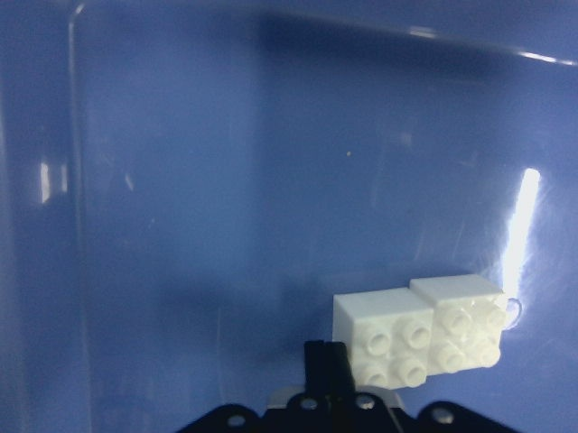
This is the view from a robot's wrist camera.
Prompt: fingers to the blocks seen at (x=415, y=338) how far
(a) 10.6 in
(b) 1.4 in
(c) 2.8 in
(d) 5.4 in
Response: b

